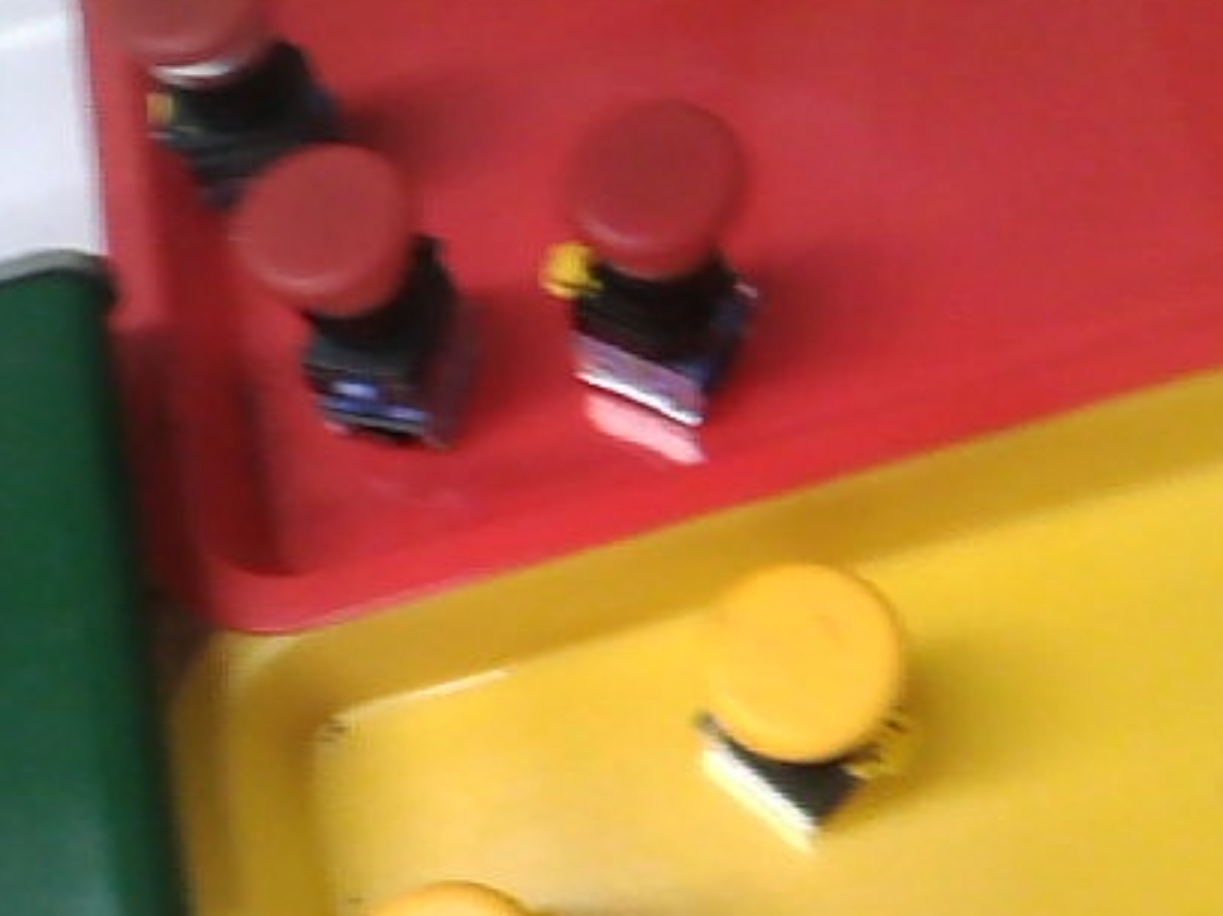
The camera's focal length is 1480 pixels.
Side to side, the width of the red button near x=656, y=181 is about 3.4 cm.
The estimated width of the yellow button near x=803, y=641 is 3.4 cm.
